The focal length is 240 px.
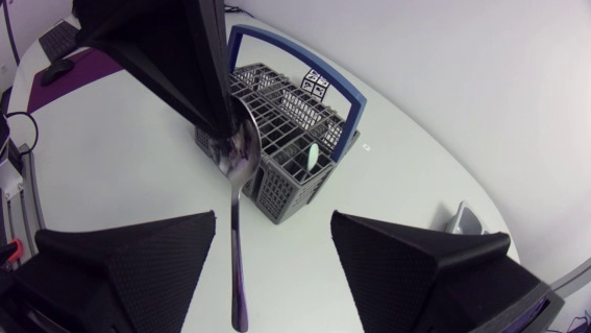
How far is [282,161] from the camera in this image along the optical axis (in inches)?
10.96

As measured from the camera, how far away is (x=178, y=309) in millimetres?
70

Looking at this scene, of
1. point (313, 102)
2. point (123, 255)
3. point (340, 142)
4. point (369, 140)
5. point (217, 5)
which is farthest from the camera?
point (369, 140)

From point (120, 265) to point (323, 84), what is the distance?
528mm

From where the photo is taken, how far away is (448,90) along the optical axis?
550 mm

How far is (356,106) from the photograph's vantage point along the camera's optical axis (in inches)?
9.17

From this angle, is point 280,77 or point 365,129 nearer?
point 280,77

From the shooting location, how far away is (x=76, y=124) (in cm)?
33.3

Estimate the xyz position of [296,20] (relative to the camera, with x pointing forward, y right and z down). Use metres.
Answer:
(0.752, 0.013, -0.533)

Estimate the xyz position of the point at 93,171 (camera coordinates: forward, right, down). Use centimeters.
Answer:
(29.8, -34.5, 1.4)

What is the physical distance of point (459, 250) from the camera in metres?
0.045

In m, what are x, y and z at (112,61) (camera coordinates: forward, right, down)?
(0.472, -0.514, -0.296)

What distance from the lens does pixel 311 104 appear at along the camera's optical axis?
1.143ft

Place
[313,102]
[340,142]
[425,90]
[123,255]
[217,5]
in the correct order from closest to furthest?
[123,255] → [217,5] → [340,142] → [313,102] → [425,90]

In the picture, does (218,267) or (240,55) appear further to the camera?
(240,55)

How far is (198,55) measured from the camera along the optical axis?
3.10 inches

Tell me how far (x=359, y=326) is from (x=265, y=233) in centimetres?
20.3

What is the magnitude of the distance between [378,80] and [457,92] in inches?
10.08

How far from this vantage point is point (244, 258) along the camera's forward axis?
1.008 feet

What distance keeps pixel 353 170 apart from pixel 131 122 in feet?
1.489

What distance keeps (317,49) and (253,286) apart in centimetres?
76.4

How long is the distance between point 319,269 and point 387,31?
0.646m
